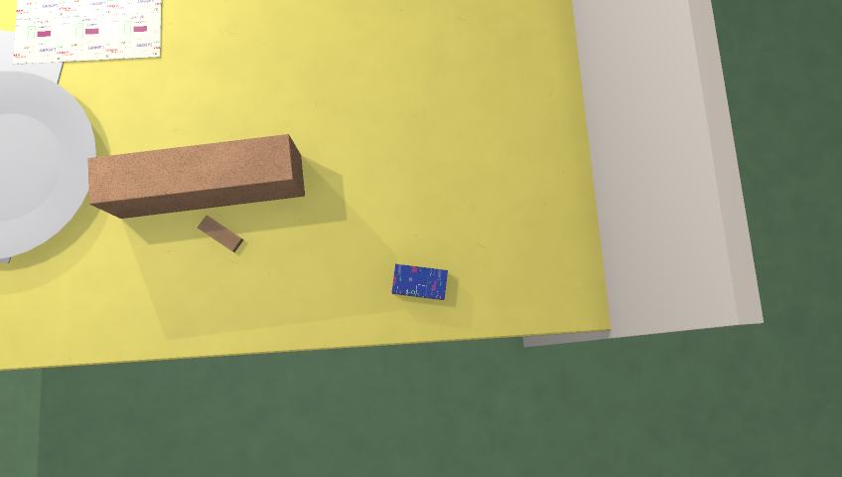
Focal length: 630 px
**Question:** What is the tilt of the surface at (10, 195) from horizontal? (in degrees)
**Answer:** 0

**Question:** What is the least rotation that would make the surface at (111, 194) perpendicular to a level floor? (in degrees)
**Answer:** 90

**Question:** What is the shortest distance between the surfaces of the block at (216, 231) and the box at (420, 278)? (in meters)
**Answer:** 0.21

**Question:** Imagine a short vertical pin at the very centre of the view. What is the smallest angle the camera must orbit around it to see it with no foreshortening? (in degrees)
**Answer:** 79

